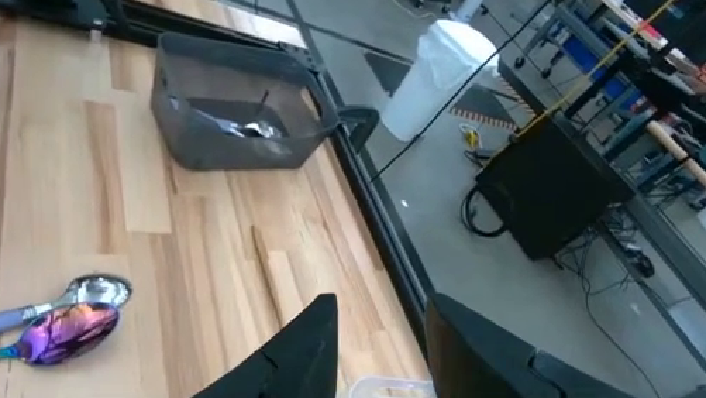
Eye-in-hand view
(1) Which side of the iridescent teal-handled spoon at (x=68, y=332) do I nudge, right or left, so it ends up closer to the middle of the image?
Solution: left
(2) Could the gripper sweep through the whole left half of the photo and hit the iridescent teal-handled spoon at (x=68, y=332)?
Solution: yes
